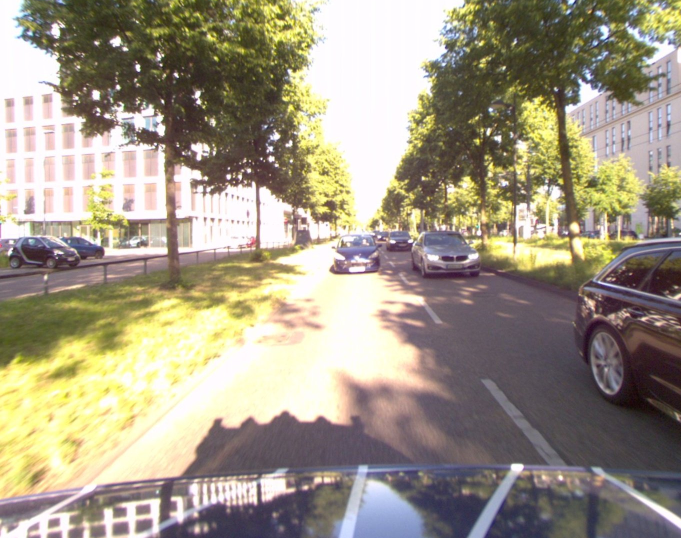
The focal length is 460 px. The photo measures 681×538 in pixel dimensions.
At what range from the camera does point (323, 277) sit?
16848 mm

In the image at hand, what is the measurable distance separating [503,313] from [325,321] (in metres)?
3.52

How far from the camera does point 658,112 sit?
61339 millimetres

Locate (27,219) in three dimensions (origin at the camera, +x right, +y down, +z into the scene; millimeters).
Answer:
(-34613, -5720, 52372)

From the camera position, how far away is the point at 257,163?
2208 centimetres

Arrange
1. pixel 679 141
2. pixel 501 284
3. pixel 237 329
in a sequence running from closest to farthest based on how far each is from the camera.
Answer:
1. pixel 237 329
2. pixel 501 284
3. pixel 679 141

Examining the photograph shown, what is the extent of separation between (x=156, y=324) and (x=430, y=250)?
9.92 meters

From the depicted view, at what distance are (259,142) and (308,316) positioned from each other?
14263 millimetres

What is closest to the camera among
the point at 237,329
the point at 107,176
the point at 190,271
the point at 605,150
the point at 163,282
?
the point at 237,329

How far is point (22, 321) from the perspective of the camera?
823 centimetres

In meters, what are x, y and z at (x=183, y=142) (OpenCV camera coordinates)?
(-4.09, -3.35, 12.03)

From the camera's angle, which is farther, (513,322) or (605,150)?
(605,150)

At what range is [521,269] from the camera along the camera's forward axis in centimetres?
1399

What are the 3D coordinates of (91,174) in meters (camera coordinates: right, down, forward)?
(-26.86, -10.44, 50.44)

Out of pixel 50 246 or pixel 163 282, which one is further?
pixel 50 246

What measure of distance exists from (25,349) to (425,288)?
928 centimetres

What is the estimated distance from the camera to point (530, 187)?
4506 centimetres

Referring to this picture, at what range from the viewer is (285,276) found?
16147mm

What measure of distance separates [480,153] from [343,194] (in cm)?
3109

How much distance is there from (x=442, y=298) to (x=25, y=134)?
57.6 metres

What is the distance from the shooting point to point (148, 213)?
46909mm

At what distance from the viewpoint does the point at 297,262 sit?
22.9 metres

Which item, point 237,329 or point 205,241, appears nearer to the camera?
point 237,329
